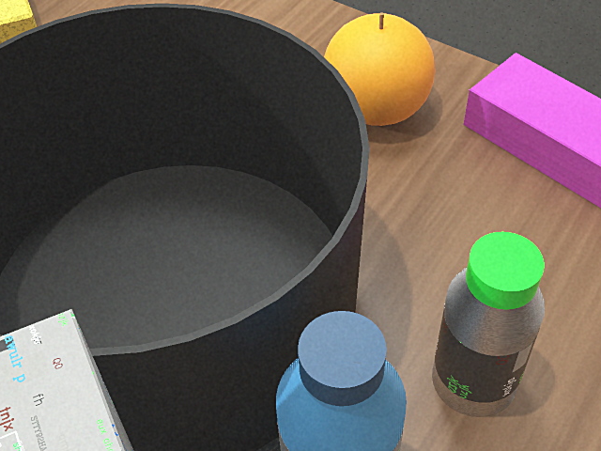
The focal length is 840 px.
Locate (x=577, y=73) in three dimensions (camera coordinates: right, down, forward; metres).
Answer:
(0.505, -0.276, 1.502)

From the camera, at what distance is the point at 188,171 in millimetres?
497

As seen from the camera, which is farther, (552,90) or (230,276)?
(552,90)

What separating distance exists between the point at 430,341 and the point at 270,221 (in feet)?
0.373

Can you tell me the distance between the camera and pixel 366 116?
496 mm

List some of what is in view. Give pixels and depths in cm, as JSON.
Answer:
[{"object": "block", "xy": [566, 132], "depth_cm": 47.3}, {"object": "bottle", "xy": [341, 390], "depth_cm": 27.5}]

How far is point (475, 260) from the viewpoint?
33.6 cm

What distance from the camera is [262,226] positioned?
1.540ft

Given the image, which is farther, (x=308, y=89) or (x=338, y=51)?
(x=338, y=51)

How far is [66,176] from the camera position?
473 mm

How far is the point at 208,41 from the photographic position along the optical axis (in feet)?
1.405

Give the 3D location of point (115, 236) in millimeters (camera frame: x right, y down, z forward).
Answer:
(-102, 6, 468)

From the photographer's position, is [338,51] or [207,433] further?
[338,51]

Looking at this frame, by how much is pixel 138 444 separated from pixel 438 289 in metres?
0.178

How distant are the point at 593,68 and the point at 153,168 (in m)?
1.216

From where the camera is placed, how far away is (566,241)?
46.3 centimetres

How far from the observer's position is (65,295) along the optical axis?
44.4 centimetres

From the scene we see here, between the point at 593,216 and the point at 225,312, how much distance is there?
0.216 m
